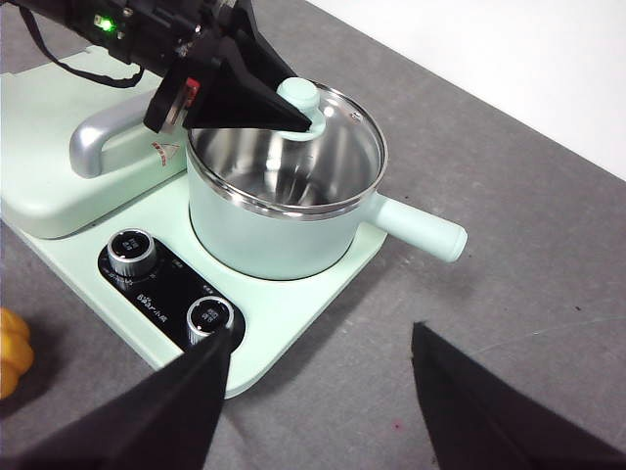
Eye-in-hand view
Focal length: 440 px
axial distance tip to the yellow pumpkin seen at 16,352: 153 millimeters
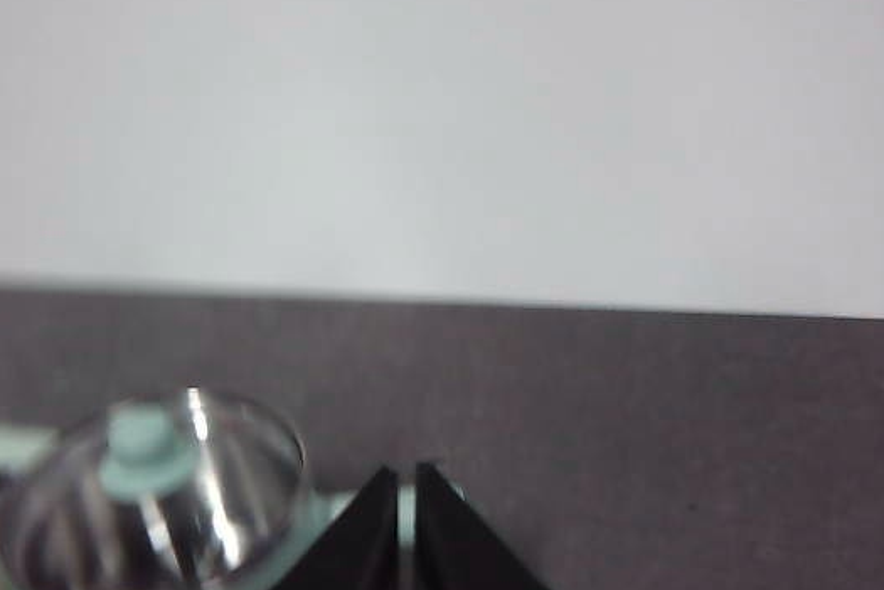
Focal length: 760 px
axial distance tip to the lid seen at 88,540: 249 millimeters
